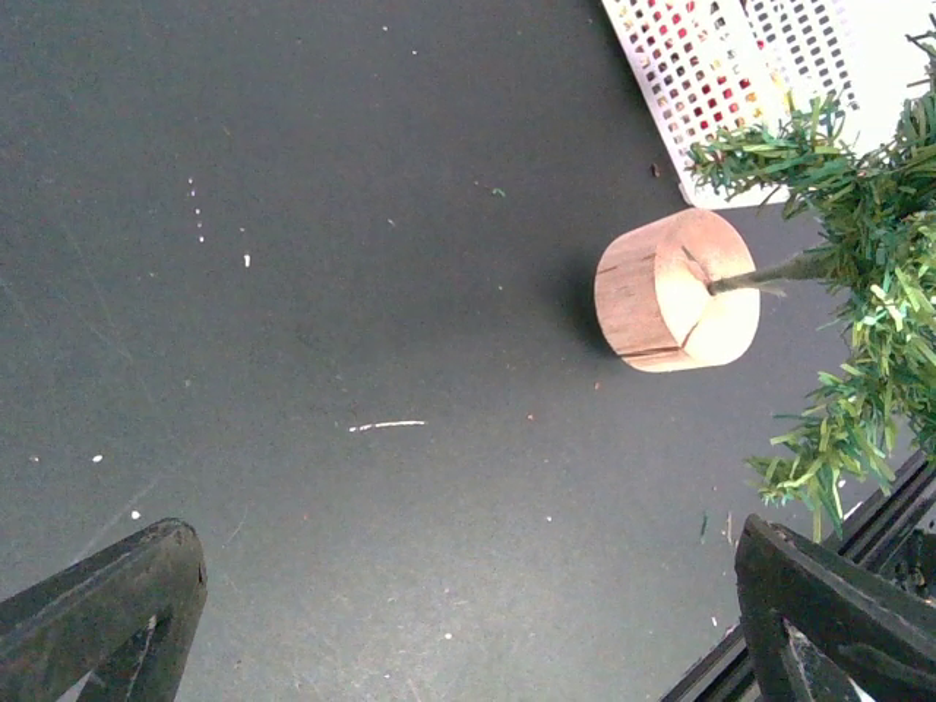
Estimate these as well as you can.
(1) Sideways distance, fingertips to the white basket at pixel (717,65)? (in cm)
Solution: Right: 16.6 cm.
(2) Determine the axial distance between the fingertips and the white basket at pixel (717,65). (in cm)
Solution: About 37.2 cm.
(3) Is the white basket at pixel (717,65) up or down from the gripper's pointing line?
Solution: Up.
